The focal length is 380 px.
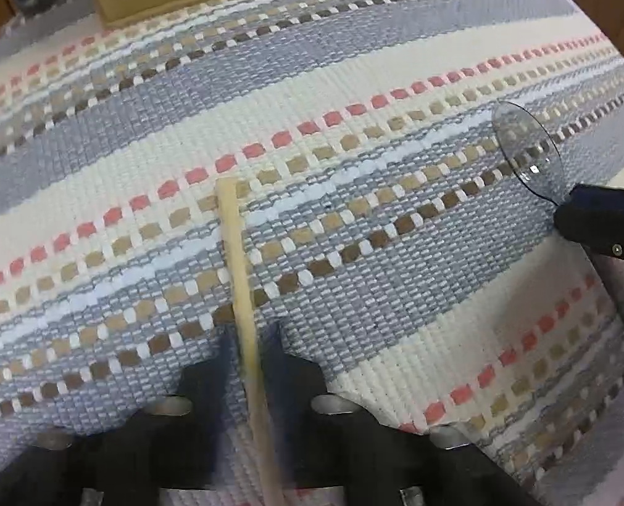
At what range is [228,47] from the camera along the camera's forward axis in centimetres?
17.0

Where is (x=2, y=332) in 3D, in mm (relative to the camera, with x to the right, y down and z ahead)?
(-126, 35, 116)

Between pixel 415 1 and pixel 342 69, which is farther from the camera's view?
pixel 415 1

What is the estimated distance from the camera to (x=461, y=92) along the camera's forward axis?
0.174 metres

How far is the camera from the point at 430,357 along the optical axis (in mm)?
132

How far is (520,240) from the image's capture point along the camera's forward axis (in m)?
0.151

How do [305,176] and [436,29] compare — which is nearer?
[305,176]

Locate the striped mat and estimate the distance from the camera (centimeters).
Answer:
(70, 177), 14.0 centimeters

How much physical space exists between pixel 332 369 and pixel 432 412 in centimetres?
4.2

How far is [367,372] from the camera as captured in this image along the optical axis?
0.128m

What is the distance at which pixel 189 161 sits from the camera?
0.147 m

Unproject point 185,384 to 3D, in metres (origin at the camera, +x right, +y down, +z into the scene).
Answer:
(-0.032, 0.034, 0.090)

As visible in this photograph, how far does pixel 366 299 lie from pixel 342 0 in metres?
0.173

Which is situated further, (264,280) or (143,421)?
(264,280)

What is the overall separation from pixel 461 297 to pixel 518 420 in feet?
0.190

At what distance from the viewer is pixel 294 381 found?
9.4cm

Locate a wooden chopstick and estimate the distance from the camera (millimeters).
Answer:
[242,275], 134 millimeters

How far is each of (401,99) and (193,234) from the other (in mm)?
114

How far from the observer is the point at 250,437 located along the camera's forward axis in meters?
0.118
